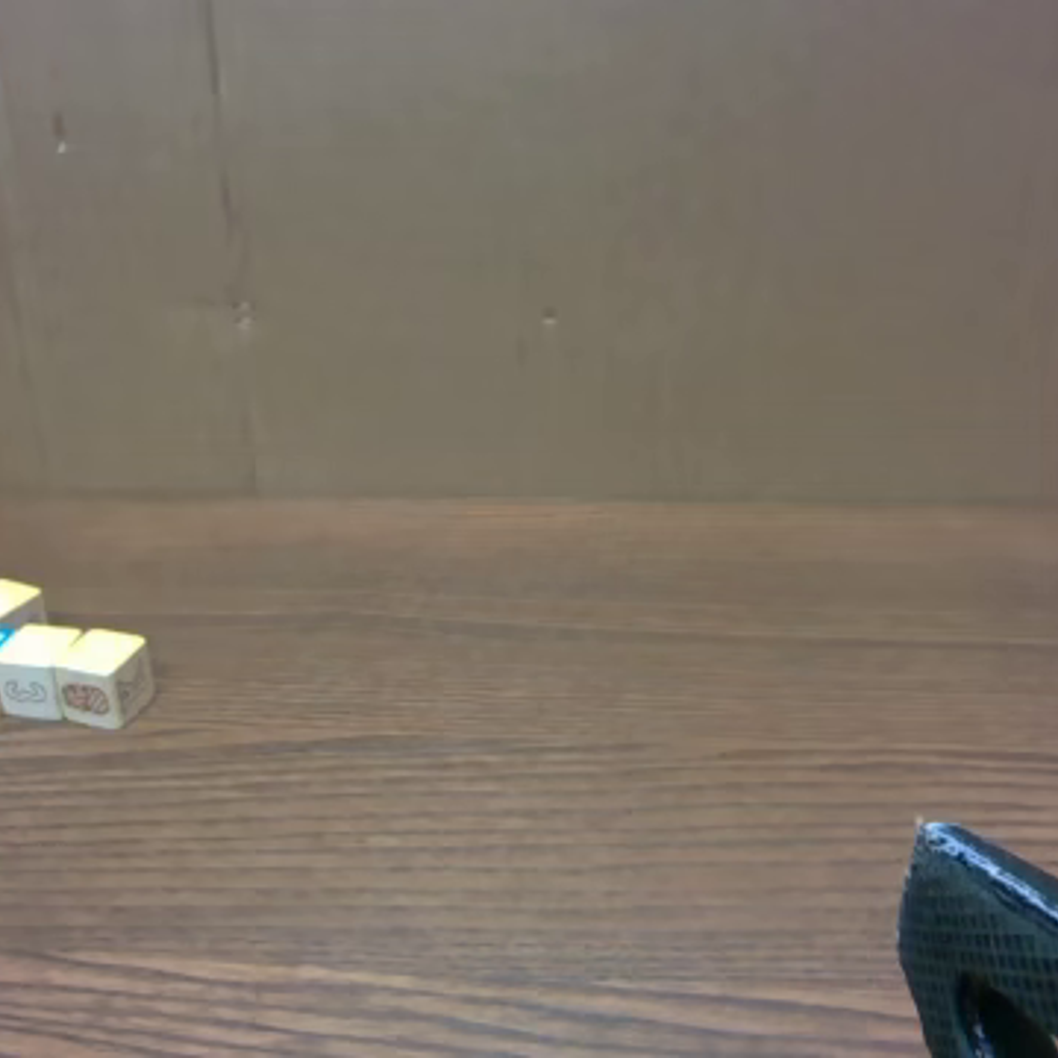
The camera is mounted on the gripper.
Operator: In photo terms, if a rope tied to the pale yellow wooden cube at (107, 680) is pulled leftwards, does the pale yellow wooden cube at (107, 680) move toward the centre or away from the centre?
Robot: away from the centre
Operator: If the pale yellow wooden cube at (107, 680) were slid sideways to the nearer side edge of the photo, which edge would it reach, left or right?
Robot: left
